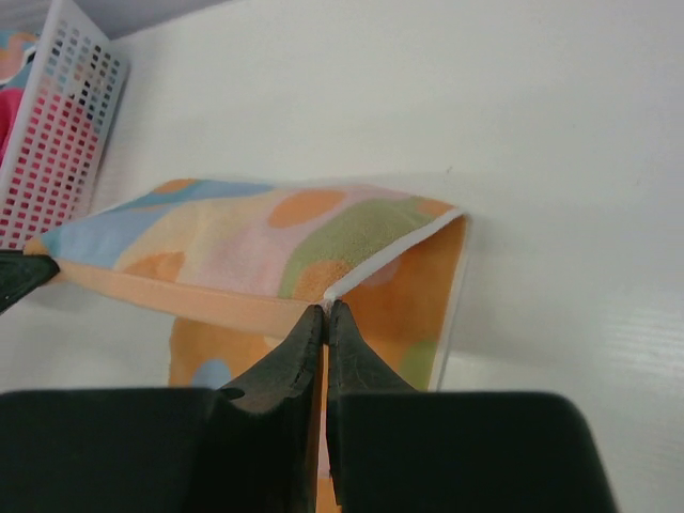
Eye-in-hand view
Query: Hey, which is nearer the camera, the point at x=543, y=37 or the point at x=123, y=436?
Result: point at x=123, y=436
Query: For my depth test, please say which of the point at x=571, y=391 and the point at x=347, y=382 is the farther object.
Result: point at x=571, y=391
Query: Quick one: depth of the point at x=657, y=419? I need it in metres.
Result: 0.204
Query: How far does the camera sit from the point at x=418, y=198? I need it in metres.
Result: 0.282
Query: Find out if the point at x=48, y=50 is farther than 0.6 meters from the camera
Result: No
